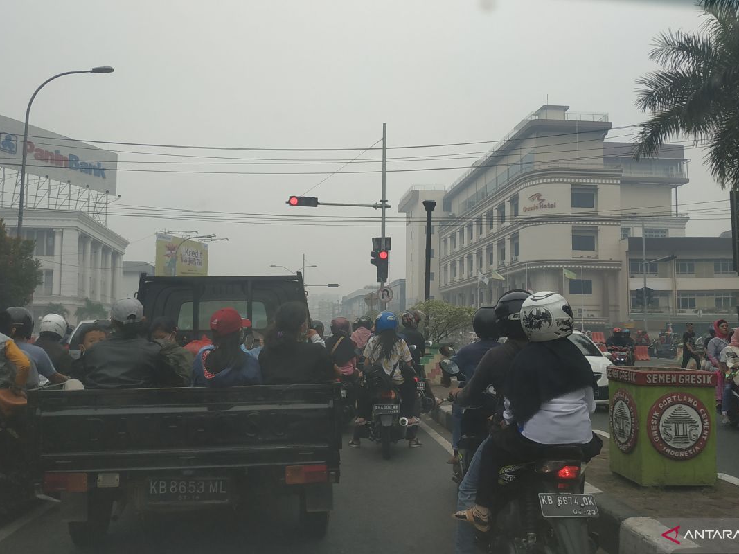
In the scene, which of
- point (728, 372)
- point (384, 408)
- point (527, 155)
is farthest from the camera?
point (527, 155)

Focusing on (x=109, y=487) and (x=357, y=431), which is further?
(x=357, y=431)

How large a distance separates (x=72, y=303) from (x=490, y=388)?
74167 mm

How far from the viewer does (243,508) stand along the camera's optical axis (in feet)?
19.6

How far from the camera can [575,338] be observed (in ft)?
46.0

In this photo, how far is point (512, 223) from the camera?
6465 cm

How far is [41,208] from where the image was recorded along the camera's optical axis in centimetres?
6228

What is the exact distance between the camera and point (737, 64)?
15.5m

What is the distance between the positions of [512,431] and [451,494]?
3.20 meters

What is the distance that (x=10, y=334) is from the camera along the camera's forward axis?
232 inches

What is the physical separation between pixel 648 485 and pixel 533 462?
287 centimetres

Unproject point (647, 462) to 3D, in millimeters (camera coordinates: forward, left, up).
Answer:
(5828, -2353, -1576)

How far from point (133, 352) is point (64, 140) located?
64050 millimetres

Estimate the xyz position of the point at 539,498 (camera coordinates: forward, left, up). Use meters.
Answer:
(3.38, -0.83, -1.09)

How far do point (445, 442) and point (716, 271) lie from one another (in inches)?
2451

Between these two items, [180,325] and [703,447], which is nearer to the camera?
[703,447]

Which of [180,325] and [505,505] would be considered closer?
[505,505]

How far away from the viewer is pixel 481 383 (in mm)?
4536

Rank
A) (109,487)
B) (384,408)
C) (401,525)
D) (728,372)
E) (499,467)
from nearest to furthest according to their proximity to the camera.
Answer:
(499,467), (109,487), (401,525), (384,408), (728,372)

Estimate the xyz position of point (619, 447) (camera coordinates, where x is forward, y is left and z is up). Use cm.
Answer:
(626, -228, -155)

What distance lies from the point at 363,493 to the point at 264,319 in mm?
2951

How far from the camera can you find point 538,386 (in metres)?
3.48

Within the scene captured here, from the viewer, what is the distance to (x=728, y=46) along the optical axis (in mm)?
16306
